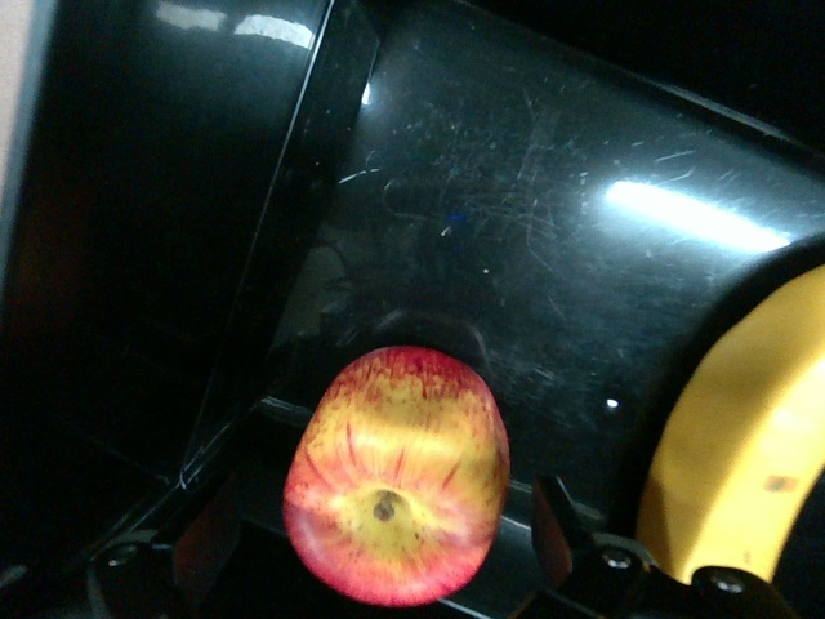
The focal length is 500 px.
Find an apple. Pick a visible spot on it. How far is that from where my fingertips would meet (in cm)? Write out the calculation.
Where the fingertips would meet: pixel (385, 504), depth ≈ 16.4 cm
Apple: pixel (400, 476), depth ≈ 13.0 cm
Forward = object depth − fingertip depth = 13.0 − 16.4 = -3.4 cm
Right of the fingertips ≈ 0.6 cm
Down from the fingertips ≈ -2.0 cm
Straight-line distance = √(forward² + right² + down²) = √((-3.4)² + 0.6² + (-2.0)²) = 4.0 cm
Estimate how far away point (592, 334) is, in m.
0.18
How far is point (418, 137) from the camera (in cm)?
17.4
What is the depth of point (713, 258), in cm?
17.3
